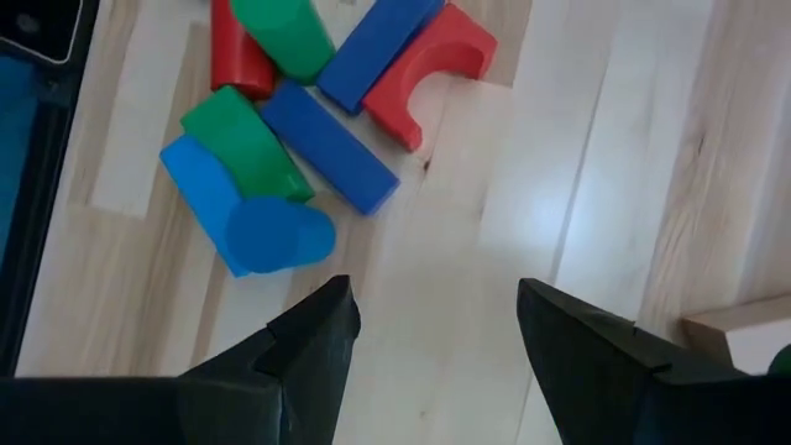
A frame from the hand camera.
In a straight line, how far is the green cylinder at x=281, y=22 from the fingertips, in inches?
4.7 in

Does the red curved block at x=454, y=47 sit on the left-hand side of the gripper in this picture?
no

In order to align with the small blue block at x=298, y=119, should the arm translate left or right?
left

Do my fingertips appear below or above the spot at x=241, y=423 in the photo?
above

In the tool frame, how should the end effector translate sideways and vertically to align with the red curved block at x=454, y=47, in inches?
0.5 in right; 2.7 in up

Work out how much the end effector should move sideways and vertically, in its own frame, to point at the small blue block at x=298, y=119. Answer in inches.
2.4 in left; 1.4 in up

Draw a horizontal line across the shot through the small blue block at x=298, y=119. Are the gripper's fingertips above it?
no

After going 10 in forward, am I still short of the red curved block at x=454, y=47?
no

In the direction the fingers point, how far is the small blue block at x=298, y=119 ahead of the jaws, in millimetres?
107 mm

